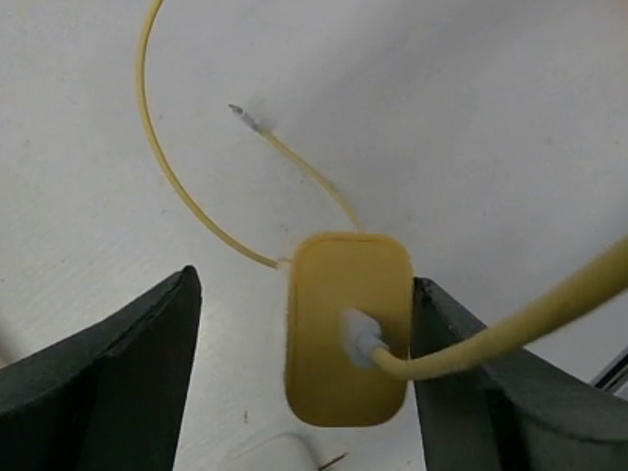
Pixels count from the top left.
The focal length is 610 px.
(1) I'd like the distance from the camera to the surface at (627,128). Reply in plain English.
Solution: The distance from the camera to the surface at (627,128) is 37.0 centimetres.
(2) I'd like the distance from the camera to the surface at (30,228). Reply in plain English.
Solution: The distance from the camera to the surface at (30,228) is 36.3 centimetres.
(3) I'd like the distance from the camera to the surface at (346,326). Reply in plain English.
Solution: The distance from the camera to the surface at (346,326) is 12.9 centimetres.
(4) I'd like the distance from the camera to the surface at (145,148). Reply in plain English.
Solution: The distance from the camera to the surface at (145,148) is 37.1 centimetres.
